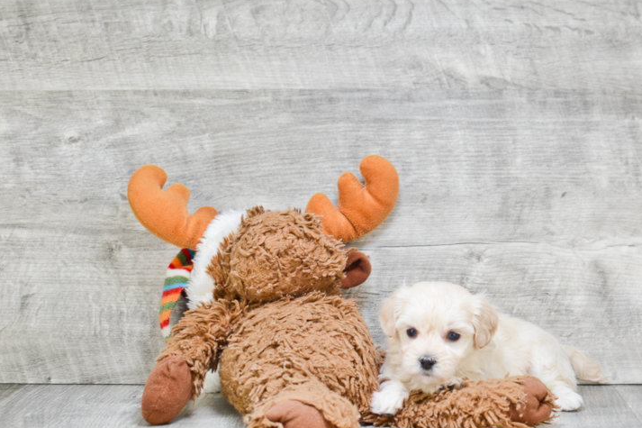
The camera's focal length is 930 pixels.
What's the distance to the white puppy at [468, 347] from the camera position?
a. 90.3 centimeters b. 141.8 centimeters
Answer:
a.
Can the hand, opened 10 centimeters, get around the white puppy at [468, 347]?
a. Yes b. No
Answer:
a.
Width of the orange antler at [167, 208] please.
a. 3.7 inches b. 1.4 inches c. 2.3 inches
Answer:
c.
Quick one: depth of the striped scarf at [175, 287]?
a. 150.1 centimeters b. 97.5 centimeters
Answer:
b.
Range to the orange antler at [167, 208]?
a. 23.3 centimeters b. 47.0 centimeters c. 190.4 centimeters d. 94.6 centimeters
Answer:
d.
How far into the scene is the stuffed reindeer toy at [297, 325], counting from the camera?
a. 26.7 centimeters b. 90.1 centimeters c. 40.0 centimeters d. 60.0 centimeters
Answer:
b.
